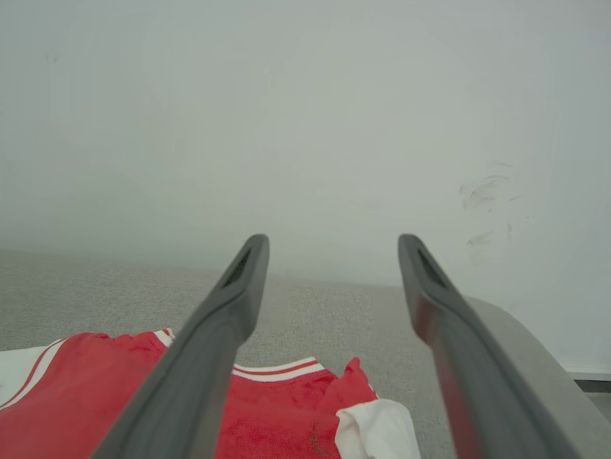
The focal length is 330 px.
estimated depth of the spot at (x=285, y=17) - 48.0 centimetres
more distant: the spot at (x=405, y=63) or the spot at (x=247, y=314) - The spot at (x=405, y=63)
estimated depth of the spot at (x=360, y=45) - 48.6 centimetres
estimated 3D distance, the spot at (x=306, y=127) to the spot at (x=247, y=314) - 48.8 centimetres
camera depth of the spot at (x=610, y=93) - 48.1 centimetres
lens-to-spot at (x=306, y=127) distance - 53.6 centimetres
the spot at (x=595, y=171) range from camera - 52.8 centimetres
